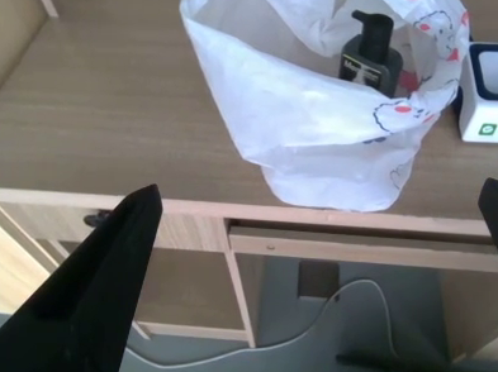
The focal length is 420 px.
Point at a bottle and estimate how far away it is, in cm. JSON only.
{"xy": [371, 62], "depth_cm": 44.2}
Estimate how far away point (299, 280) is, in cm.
117.4
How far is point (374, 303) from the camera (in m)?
1.15
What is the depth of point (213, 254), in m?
1.10
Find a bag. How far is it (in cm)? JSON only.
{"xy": [328, 136], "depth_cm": 38.9}
